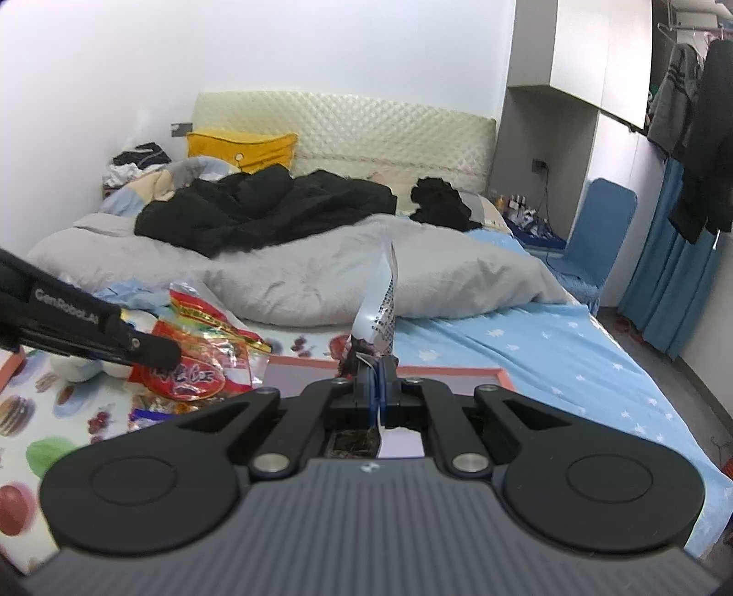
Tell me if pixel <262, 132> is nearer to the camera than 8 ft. yep
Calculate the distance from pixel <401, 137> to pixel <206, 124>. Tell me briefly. Close to 3.8 ft.
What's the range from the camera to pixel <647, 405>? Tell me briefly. Approximately 1.7 ft.
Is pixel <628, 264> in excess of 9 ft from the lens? nope
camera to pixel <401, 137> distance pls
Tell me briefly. It's 5.9 ft away.
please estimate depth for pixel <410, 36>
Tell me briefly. Pixel <410, 36> sits about 5.2 ft away.
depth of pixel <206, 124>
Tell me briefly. Close to 5.5 ft.
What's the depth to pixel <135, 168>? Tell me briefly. Roughly 4.9 ft.
